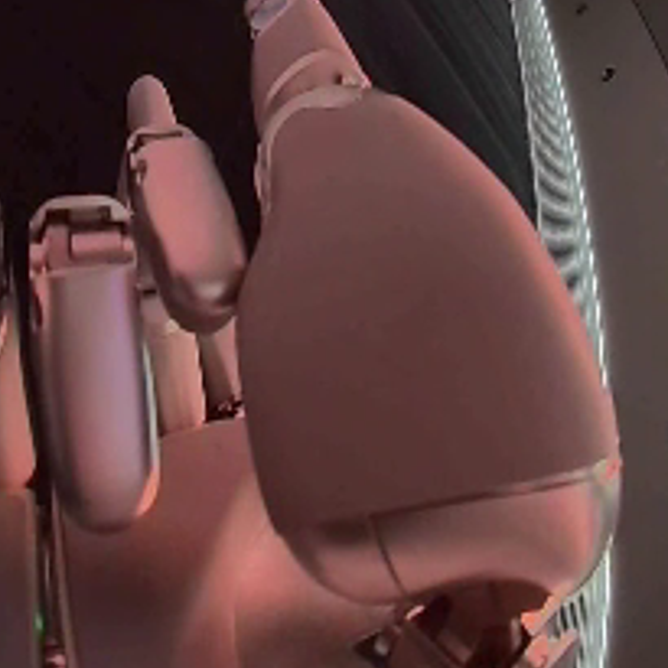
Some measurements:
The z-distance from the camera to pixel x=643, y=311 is 1316mm.
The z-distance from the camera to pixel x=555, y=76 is 1957mm.
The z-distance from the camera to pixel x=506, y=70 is 1981mm.
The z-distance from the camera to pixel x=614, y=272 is 1437mm.
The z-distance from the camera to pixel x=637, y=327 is 1315mm.
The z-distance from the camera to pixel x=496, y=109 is 1736mm.
